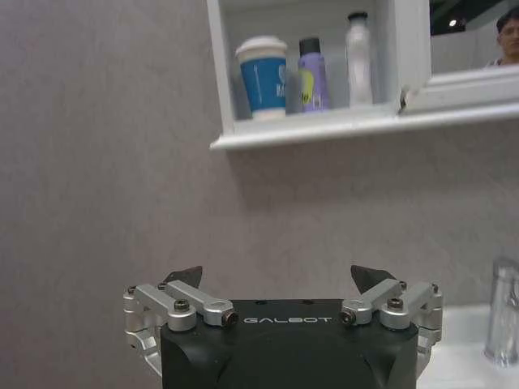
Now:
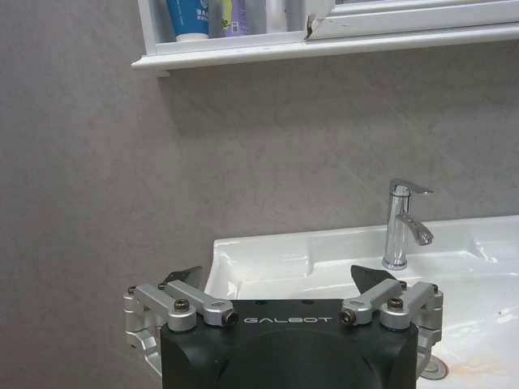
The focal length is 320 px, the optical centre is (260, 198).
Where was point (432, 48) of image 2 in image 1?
out of view
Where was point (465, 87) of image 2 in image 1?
out of view
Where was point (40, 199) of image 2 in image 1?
[103, 273]
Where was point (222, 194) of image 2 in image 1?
[293, 269]
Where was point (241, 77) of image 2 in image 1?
[316, 147]
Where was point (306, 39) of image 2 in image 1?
[398, 113]
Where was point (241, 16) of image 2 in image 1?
[323, 90]
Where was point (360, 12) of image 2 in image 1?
[460, 82]
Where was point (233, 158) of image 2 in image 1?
[305, 232]
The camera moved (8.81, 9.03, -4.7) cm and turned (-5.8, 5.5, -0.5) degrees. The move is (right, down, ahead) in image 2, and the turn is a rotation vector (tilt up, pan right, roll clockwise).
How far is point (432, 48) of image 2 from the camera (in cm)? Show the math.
In image 1: out of view, so can't triangulate
Depth ≈ 64.2 cm
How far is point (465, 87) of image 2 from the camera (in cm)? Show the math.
In image 1: out of view, so can't triangulate
Depth ≈ 66.4 cm
